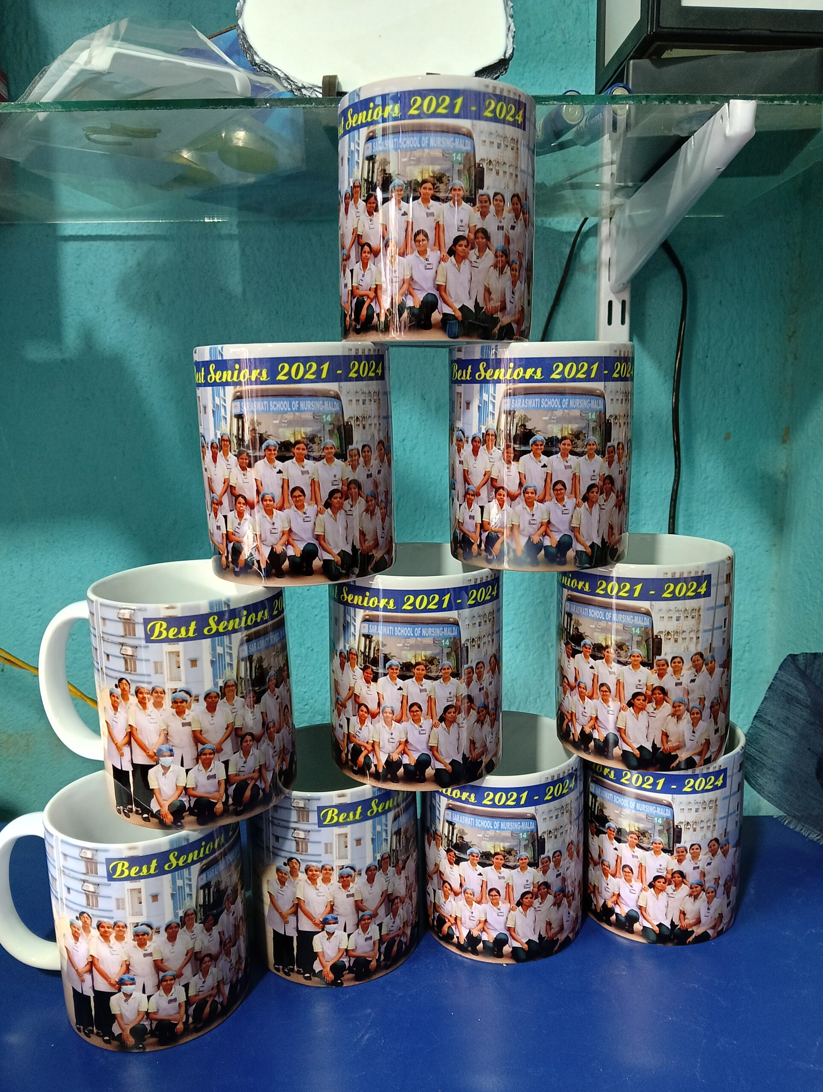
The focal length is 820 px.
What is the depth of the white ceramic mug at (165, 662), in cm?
36.5
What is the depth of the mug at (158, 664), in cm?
36.5
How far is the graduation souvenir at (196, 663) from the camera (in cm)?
36.5
